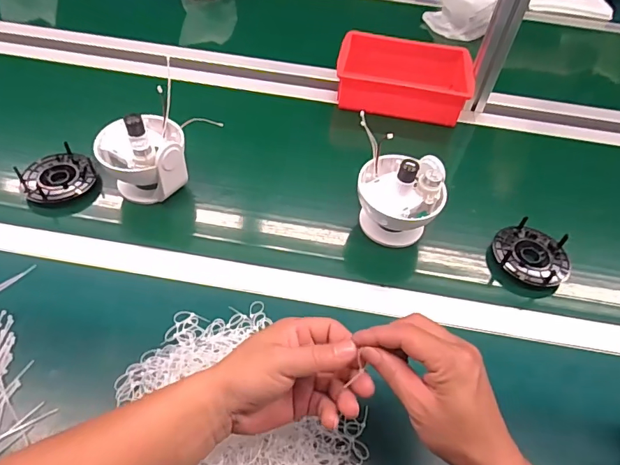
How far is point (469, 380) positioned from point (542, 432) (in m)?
0.259

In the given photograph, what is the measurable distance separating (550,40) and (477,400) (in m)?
1.464

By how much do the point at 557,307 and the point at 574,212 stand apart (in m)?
1.125

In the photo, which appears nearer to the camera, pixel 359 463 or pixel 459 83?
pixel 359 463

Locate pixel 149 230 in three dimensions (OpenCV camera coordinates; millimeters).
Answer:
(-250, -4, 690)

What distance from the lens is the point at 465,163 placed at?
194.3 cm

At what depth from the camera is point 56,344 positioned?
1.624 feet

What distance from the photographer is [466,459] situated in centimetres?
31.3

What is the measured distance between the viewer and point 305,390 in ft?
1.285

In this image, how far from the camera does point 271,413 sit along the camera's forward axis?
14.54 inches

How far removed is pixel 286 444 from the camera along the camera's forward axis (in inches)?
16.57

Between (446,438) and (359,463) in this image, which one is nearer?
(446,438)

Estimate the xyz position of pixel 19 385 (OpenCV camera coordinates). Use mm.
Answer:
(-304, 160, 463)

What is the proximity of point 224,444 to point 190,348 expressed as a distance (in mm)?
113

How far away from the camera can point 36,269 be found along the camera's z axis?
556mm

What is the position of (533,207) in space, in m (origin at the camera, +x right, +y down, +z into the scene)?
(0.870, -0.099, 1.720)

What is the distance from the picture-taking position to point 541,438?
49.3 cm

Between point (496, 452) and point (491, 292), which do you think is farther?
point (491, 292)

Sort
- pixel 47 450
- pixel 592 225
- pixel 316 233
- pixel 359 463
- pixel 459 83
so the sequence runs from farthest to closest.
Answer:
pixel 592 225 > pixel 459 83 > pixel 316 233 > pixel 359 463 > pixel 47 450

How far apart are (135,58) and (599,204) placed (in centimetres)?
146.0

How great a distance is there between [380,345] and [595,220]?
1.423 meters

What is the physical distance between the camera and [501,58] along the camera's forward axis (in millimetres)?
750

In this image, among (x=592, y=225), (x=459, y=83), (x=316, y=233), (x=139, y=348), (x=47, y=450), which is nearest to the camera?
(x=47, y=450)
